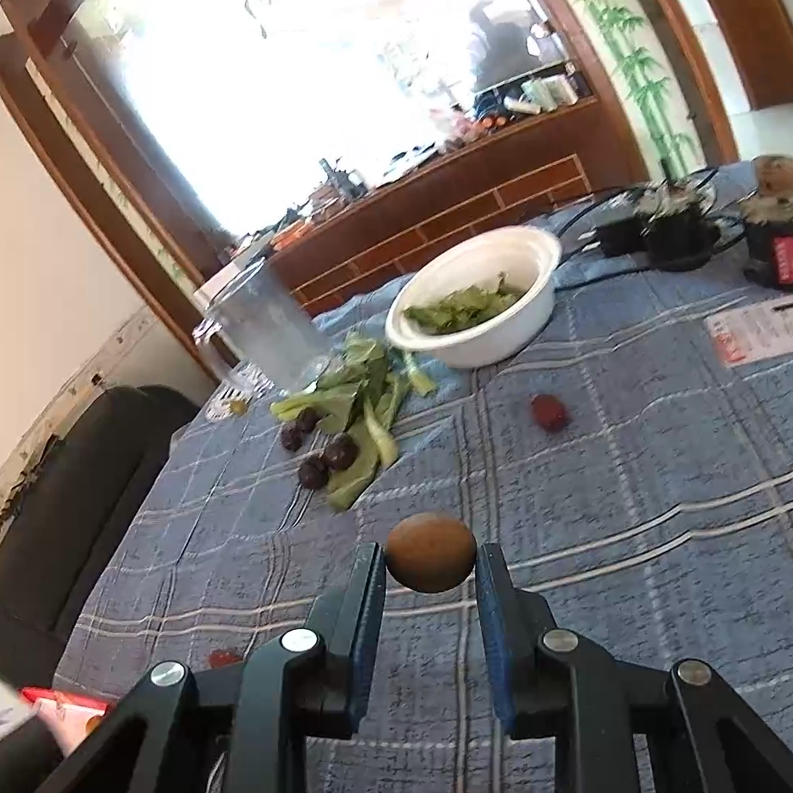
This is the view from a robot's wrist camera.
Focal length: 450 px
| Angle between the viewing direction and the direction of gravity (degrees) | 61 |
